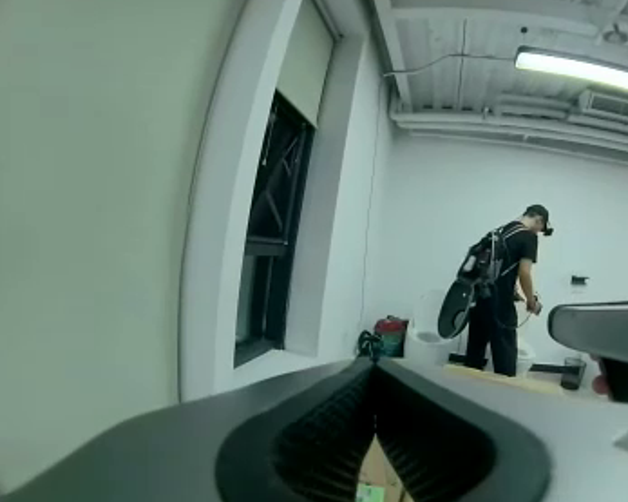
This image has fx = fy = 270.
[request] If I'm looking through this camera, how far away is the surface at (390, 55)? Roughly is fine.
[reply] 1.8 m
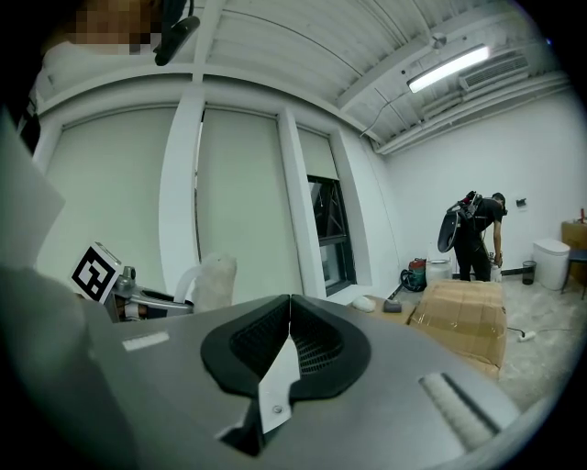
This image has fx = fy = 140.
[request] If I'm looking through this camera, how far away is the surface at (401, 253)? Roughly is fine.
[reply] 2.1 m
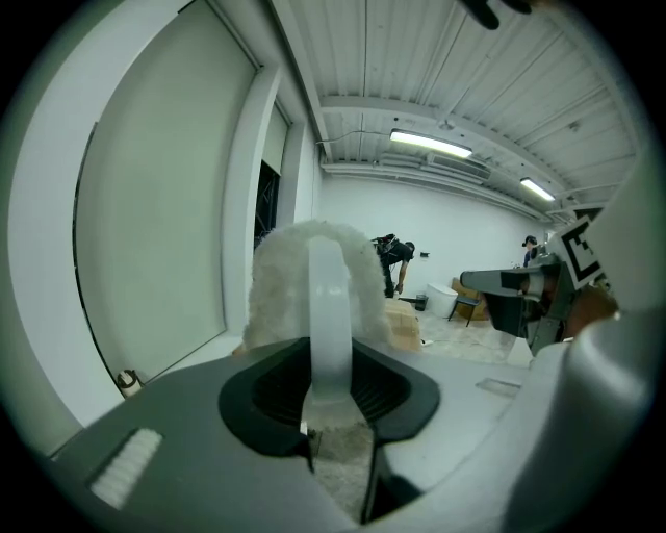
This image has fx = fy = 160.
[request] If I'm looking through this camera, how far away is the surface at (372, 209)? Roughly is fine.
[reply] 3.0 m
